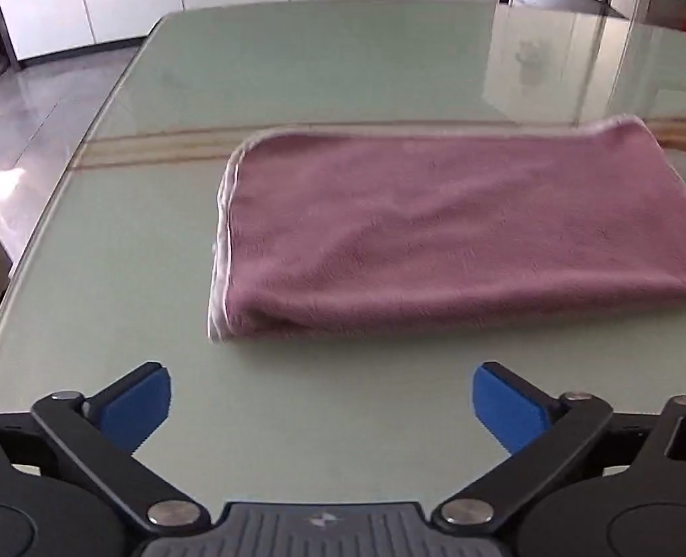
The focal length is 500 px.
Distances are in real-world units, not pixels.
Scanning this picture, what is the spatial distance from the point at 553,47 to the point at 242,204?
0.441 meters

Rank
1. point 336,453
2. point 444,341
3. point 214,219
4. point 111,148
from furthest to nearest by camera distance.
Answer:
point 111,148 > point 214,219 > point 444,341 > point 336,453

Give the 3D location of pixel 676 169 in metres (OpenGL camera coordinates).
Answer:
(0.299, 0.092, -0.368)

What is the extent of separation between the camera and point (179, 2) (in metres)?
1.494

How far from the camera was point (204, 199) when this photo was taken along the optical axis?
344mm

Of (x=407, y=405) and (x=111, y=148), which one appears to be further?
(x=111, y=148)

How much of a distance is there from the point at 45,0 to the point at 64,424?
199.7cm

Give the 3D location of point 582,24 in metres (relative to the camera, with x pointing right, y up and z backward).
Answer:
(0.345, 0.353, -0.585)

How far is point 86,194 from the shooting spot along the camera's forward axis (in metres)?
0.352

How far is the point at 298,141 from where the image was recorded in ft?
1.185

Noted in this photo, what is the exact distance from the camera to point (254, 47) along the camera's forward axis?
1.668 ft

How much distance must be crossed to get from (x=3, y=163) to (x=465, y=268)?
1.447 metres

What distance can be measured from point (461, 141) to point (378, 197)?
94mm

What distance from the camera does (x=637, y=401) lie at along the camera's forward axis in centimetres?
23.5

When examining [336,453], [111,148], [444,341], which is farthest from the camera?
[111,148]

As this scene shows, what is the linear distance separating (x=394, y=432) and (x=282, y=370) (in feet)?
0.217

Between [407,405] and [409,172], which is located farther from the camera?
[409,172]

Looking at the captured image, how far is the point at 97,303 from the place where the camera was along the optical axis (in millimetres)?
285

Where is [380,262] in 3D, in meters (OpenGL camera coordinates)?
(0.022, 0.009, -0.295)

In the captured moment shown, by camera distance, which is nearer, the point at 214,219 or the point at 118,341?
the point at 118,341

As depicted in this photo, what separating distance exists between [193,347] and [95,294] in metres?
0.082

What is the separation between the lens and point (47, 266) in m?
0.304

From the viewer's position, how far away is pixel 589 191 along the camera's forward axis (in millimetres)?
332
